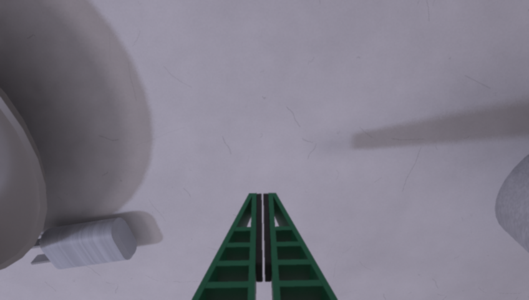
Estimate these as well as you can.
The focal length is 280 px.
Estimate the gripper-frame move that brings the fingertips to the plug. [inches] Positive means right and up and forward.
[-3.9, -1.9, 0.9]
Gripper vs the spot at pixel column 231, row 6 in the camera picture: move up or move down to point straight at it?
up
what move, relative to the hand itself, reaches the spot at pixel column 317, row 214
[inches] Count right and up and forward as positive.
[1.3, -1.7, 1.6]
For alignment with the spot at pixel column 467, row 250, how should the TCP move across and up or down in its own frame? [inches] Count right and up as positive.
[5.5, -3.0]
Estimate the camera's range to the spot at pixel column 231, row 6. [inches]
4.6
